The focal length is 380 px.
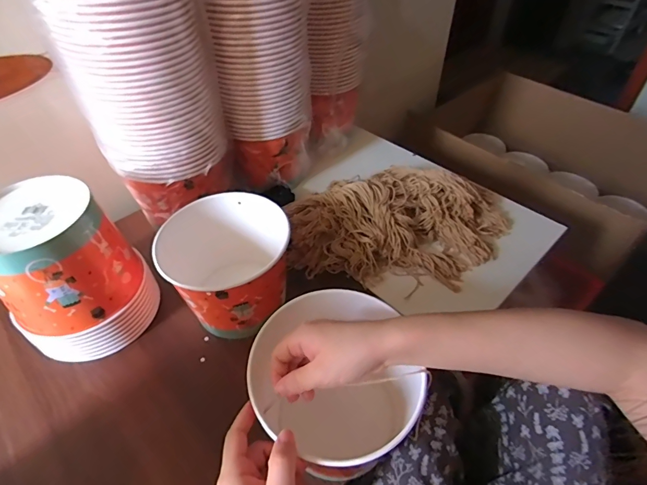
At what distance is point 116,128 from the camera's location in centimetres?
49.5

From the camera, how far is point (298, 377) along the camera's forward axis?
329mm

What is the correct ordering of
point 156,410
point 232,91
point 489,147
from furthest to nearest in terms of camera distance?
point 489,147
point 232,91
point 156,410

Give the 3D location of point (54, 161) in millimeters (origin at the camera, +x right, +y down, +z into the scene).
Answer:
(-573, -173, 817)

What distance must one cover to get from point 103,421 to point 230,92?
468 mm

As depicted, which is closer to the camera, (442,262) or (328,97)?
(442,262)

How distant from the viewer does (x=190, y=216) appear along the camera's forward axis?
0.51 m

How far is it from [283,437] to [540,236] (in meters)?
0.57

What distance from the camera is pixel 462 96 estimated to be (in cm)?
166.6

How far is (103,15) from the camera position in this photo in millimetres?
399

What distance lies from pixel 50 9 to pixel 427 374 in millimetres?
537

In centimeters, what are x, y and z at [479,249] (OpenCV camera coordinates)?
(25.0, 1.0, 61.4)

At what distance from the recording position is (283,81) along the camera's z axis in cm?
57.4

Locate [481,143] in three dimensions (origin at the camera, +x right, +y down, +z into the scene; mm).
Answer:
(714, -448, 1733)

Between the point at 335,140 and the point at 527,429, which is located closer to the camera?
the point at 527,429

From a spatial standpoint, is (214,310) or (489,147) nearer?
(214,310)

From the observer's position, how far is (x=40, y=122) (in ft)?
2.54

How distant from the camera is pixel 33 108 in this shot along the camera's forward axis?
0.76 metres

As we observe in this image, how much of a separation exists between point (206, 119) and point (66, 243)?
242 millimetres

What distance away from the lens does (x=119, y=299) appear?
0.49 meters

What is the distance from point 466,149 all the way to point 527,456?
86.1 centimetres

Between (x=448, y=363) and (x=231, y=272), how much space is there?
342 mm

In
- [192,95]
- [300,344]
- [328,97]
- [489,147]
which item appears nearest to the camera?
[300,344]
